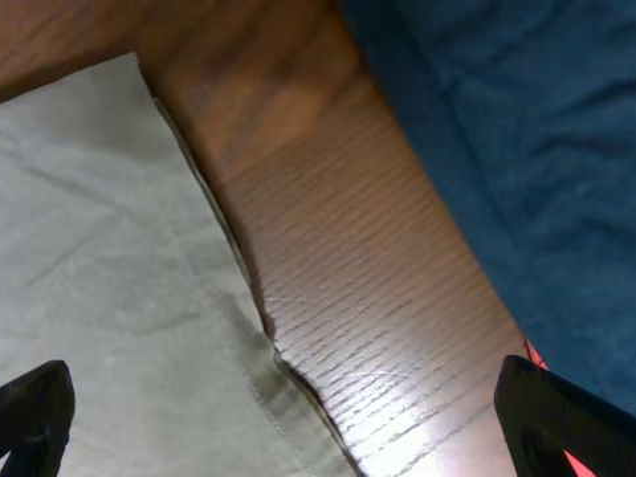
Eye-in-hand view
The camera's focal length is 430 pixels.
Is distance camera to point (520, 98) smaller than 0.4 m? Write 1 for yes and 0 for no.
1
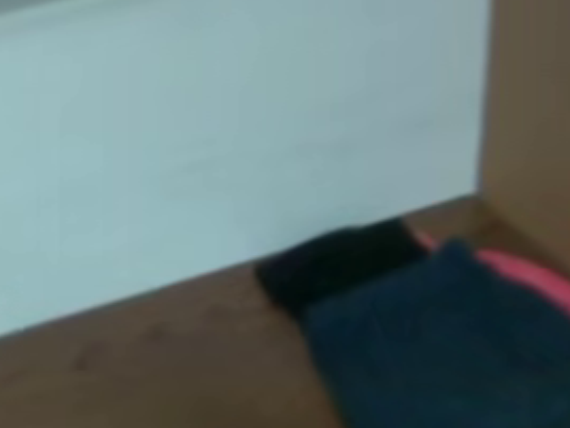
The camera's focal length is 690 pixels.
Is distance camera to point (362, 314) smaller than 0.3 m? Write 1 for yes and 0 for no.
0
